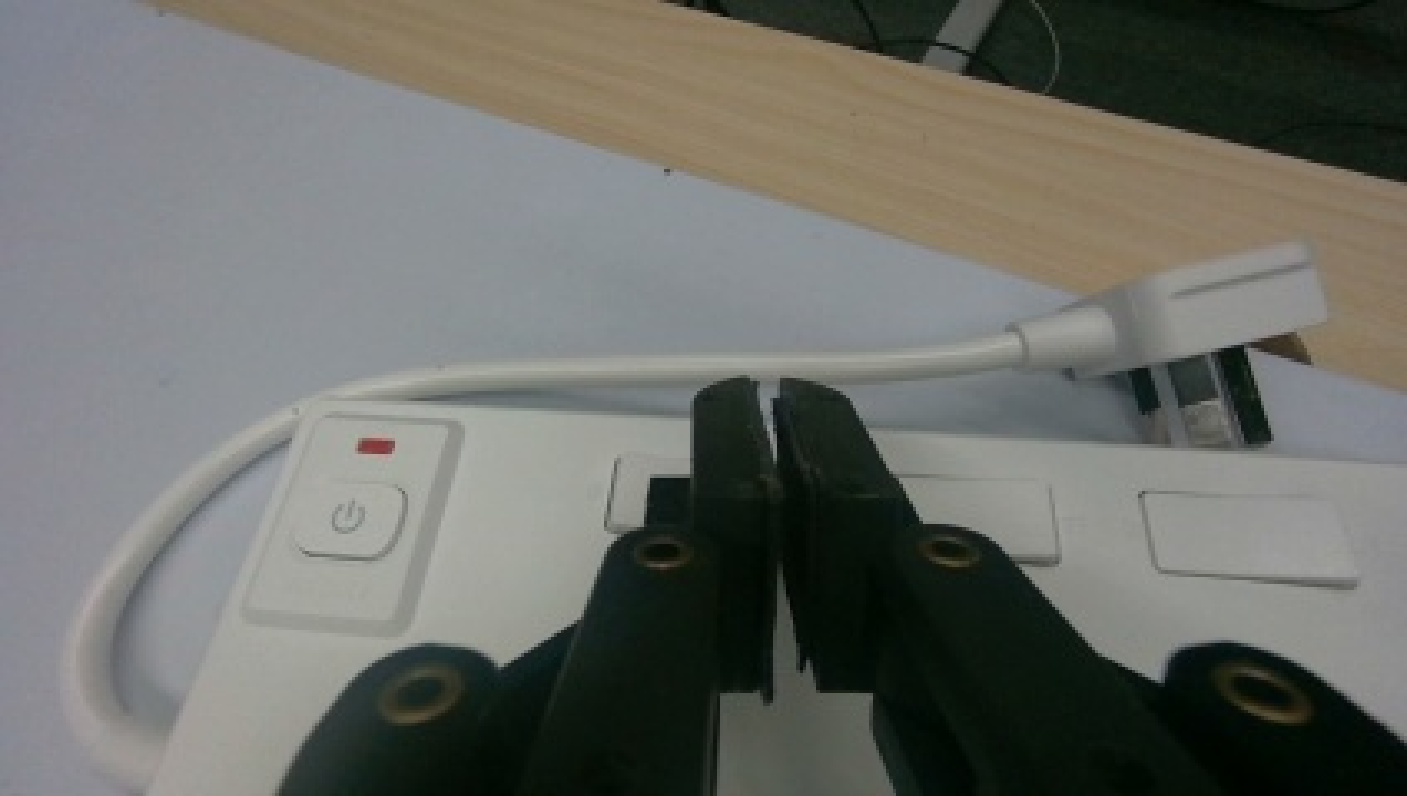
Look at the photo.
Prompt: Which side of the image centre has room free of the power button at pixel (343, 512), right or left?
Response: right

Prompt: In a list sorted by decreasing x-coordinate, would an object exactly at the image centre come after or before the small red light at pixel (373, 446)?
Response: before

